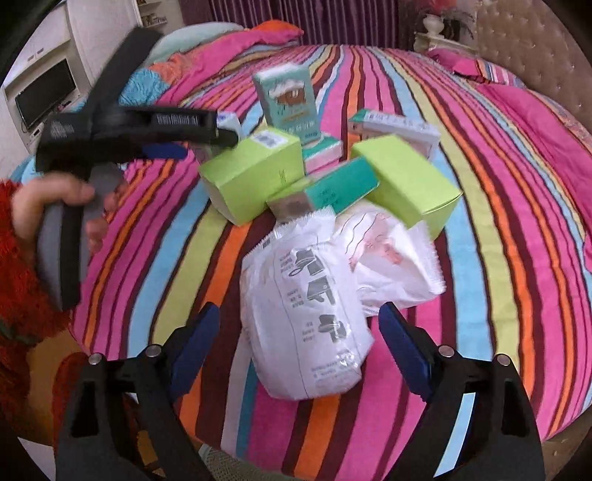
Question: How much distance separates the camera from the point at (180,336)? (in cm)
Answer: Around 7.6 centimeters.

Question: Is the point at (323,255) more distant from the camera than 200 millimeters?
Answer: No.

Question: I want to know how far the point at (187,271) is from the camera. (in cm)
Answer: Around 17.9 centimeters.

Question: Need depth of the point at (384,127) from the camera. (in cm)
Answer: Around 19.3 centimeters.

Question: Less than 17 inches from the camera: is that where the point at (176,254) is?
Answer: Yes.

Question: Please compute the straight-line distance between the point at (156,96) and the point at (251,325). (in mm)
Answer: Around 637 millimeters.

